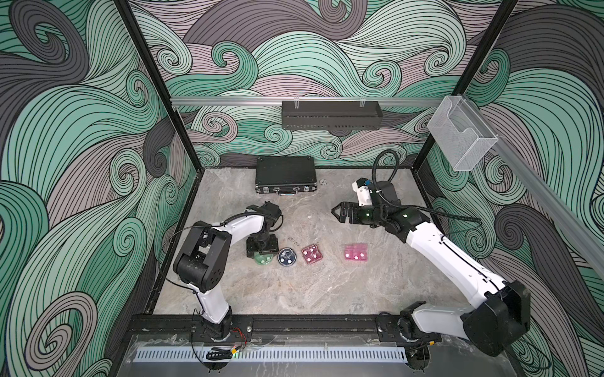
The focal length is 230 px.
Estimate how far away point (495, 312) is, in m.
0.381
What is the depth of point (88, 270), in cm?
62.2
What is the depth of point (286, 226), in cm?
100.7
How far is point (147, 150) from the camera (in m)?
0.861
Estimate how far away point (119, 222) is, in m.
0.732
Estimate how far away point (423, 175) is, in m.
1.211
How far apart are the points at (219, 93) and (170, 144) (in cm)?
31.7
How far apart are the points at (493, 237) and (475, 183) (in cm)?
20.3
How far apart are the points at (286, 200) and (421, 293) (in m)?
0.651
